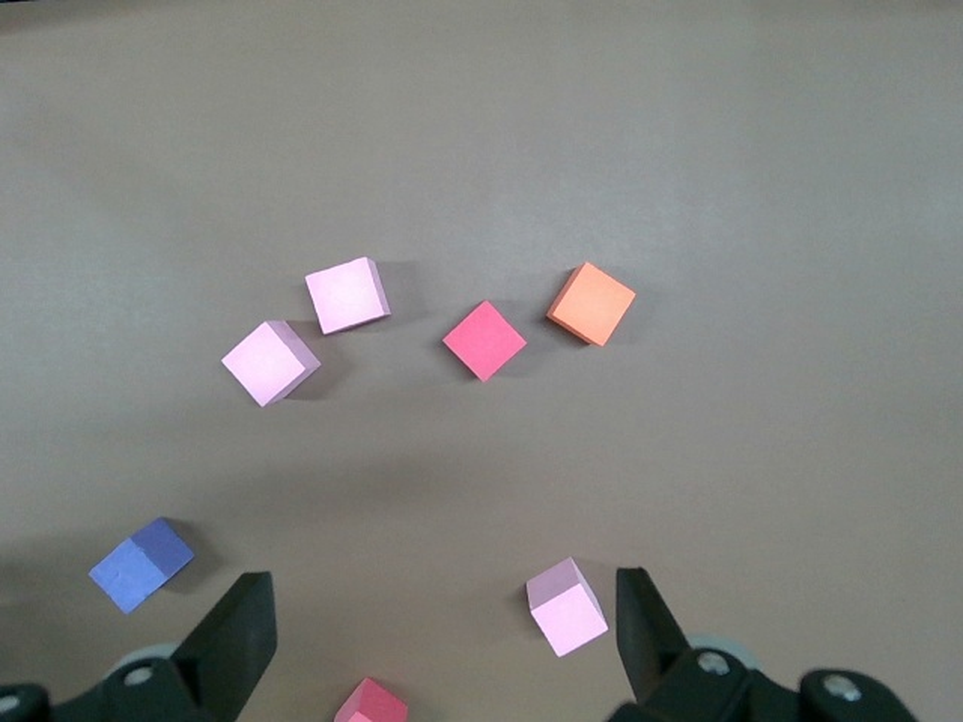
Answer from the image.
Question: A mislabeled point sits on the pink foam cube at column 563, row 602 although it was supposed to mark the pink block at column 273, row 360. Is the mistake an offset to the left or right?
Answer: Right.

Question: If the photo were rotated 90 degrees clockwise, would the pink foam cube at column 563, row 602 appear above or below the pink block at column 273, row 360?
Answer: Below.

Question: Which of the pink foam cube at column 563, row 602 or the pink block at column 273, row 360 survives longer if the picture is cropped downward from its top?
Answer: The pink foam cube.

